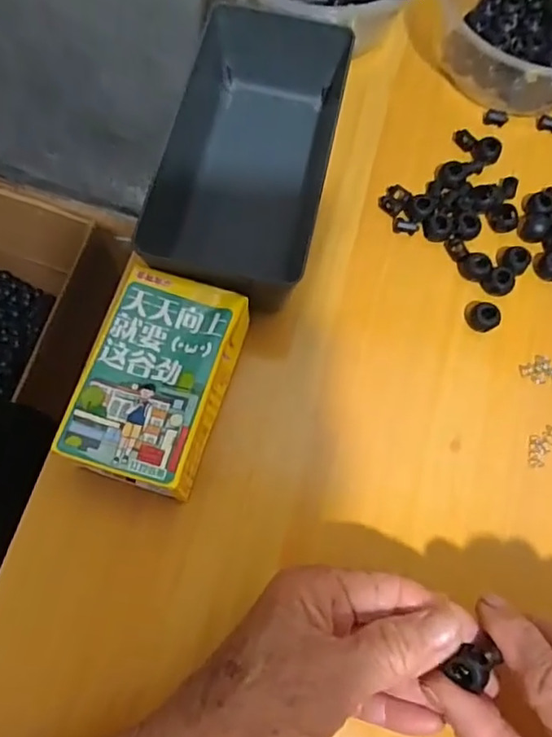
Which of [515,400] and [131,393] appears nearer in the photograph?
[131,393]

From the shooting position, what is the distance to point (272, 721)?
0.197m

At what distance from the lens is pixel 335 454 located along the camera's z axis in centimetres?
31.2

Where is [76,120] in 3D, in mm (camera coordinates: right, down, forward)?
(-260, -323, 742)

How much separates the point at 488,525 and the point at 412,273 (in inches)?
6.06

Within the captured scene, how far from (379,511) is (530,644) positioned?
100 mm

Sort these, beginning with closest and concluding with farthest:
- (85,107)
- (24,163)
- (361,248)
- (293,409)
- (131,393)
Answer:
1. (131,393)
2. (293,409)
3. (361,248)
4. (85,107)
5. (24,163)

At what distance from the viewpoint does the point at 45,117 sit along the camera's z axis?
2.478ft

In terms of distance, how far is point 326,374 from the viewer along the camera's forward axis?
1.079ft

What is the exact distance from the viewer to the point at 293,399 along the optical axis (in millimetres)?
323

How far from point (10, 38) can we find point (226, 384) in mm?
600

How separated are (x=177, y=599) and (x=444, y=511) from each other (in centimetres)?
14.7

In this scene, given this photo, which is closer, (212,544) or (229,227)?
(212,544)

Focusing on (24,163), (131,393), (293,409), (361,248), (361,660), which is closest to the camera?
(361,660)

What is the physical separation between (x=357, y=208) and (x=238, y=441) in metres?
0.169

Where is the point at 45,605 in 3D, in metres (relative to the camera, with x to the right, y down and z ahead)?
(-0.114, 0.117, 0.279)

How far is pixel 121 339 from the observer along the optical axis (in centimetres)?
28.6

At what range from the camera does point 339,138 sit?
385mm

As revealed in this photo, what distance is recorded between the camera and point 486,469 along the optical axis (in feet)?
1.032

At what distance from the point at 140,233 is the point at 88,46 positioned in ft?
1.517

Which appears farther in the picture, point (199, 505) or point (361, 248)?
point (361, 248)

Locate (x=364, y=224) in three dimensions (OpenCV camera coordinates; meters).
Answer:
(0.056, -0.092, 0.362)

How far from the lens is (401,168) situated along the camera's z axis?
1.242ft
